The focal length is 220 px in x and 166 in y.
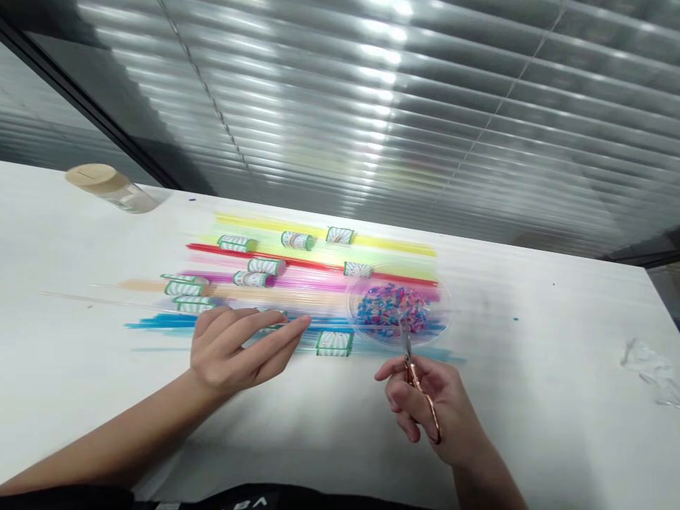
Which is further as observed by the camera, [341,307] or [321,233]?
[321,233]

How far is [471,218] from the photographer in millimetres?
479

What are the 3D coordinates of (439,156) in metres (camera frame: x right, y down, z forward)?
(0.166, -0.218, 0.343)

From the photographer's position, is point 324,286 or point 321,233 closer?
point 324,286

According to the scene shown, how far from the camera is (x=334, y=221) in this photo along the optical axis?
1.394ft

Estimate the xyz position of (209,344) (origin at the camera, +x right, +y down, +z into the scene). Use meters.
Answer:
(-0.101, 0.095, 0.205)

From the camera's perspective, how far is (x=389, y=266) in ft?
1.167

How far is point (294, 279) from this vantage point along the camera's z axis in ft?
1.169

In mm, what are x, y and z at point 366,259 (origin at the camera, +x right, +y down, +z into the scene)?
(46, 9, 369)

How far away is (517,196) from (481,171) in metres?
0.116

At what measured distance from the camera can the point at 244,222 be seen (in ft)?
1.361

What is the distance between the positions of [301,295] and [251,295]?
0.069 m

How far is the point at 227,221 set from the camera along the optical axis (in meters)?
0.418

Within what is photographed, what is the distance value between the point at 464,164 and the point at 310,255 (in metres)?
0.326

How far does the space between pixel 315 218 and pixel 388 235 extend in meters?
0.141

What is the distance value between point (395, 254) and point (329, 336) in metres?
0.191

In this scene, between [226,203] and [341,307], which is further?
[226,203]

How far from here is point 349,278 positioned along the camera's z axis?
34.7 centimetres

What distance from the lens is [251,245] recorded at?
1.219 feet

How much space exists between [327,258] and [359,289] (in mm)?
86

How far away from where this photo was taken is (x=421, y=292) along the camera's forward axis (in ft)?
1.053
